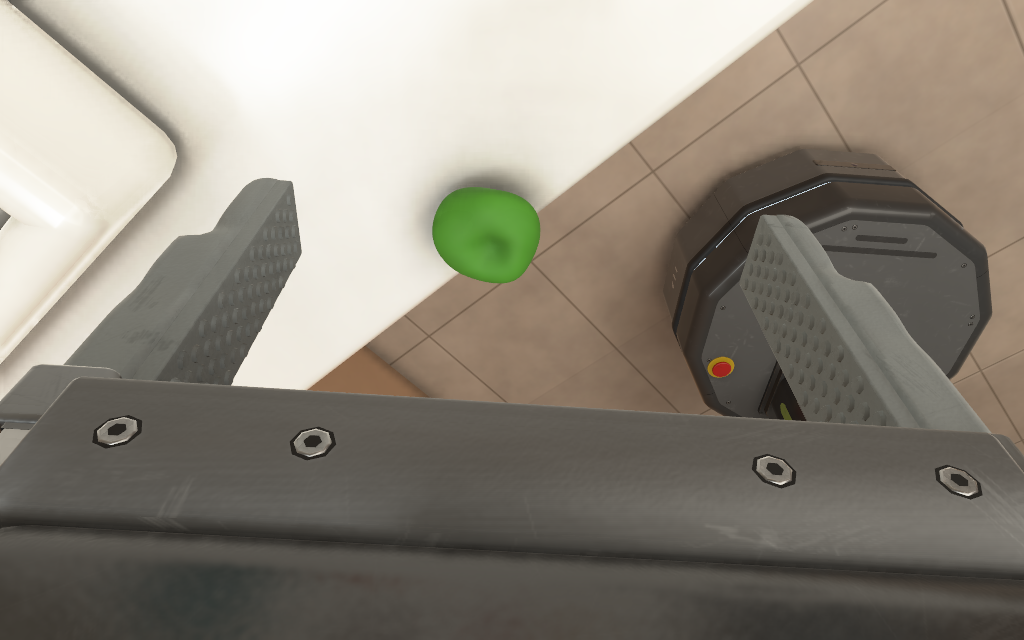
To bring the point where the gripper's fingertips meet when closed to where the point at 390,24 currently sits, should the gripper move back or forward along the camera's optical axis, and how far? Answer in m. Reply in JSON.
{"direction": "forward", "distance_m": 0.131}

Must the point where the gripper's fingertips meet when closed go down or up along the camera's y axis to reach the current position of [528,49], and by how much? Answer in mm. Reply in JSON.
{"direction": "up", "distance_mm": 101}

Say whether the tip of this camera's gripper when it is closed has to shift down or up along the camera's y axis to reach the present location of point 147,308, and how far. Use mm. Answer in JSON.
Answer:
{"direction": "down", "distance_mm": 19}

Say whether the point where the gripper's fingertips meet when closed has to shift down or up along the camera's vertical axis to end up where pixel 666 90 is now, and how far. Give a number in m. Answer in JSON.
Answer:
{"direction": "up", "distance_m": 0.086}

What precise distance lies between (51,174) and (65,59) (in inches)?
2.83

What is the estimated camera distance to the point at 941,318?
1.130 metres

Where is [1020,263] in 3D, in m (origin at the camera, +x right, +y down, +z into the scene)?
(1.048, -0.116, 1.365)

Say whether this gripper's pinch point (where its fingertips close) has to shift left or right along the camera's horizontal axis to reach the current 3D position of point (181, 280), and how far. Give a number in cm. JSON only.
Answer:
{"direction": "left", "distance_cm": 6.2}

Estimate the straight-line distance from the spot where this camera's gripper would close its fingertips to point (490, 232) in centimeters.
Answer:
15.4

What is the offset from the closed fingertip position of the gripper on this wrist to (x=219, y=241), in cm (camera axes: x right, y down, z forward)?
(-6.0, 0.6, -3.5)

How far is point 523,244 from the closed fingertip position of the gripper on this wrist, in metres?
0.158

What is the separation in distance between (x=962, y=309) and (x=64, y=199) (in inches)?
50.11

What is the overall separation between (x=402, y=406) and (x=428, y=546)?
0.059 feet

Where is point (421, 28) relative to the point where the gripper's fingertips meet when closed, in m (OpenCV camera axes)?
(-0.044, -0.108, 0.132)

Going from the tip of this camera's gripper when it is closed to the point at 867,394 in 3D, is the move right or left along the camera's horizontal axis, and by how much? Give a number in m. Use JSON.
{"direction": "right", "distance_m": 0.055}

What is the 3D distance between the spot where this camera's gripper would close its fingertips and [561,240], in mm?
1195

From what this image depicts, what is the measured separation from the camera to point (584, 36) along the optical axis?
0.296 metres

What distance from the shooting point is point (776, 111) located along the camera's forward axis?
3.899 feet

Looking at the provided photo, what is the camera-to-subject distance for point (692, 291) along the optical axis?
1168 millimetres

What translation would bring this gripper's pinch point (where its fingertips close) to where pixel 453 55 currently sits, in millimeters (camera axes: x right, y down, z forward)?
(-30, -99, 138)
